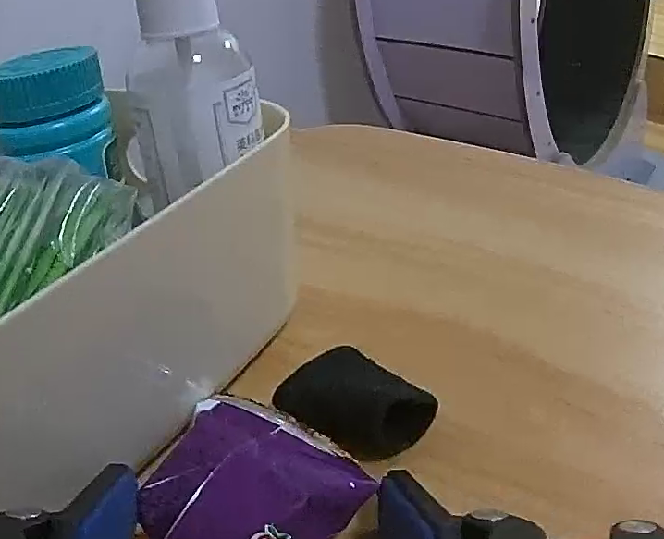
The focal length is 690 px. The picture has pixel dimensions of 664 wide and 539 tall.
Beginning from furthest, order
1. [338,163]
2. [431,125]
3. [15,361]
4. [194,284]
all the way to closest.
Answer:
[431,125] → [338,163] → [194,284] → [15,361]

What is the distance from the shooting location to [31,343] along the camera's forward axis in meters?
0.130

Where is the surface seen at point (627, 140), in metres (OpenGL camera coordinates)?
(0.653, 0.288, -1.408)

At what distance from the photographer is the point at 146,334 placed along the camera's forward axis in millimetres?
163

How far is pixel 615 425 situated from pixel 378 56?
3.062ft

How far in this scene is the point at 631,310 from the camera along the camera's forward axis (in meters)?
0.233

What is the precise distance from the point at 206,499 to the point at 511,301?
0.453 feet

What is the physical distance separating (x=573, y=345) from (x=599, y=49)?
143.4 centimetres

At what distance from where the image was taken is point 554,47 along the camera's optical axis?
59.02 inches

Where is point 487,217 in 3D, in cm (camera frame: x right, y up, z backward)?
(6.7, 2.3, -29.4)

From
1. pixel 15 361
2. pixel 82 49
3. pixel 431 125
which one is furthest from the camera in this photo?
pixel 431 125

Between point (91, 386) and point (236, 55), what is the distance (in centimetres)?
10.2

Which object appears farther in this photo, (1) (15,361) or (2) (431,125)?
(2) (431,125)

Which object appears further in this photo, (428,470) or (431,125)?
(431,125)

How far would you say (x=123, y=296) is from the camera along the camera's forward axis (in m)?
0.151

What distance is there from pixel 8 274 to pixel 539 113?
0.916 meters

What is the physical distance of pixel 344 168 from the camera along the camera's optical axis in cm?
34.6

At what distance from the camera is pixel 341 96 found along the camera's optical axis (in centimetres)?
123.0

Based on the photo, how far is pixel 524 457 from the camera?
0.181 m

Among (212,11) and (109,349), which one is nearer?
(109,349)

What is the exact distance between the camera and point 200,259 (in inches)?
6.86

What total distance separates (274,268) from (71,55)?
0.365 ft

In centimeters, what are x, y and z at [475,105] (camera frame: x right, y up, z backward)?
(21.6, 24.3, -99.4)
